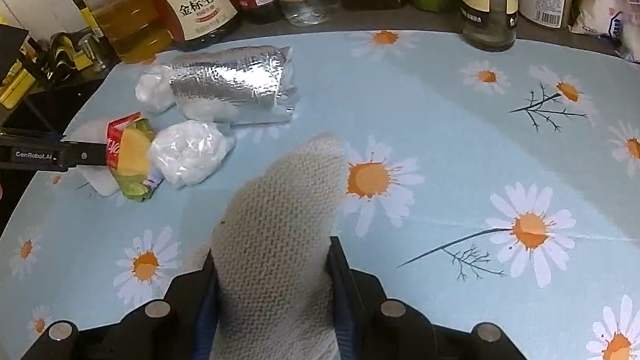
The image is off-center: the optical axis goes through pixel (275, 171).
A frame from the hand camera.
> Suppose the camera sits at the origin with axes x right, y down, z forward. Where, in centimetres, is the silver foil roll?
(-2.3, -5.7, 21.8)
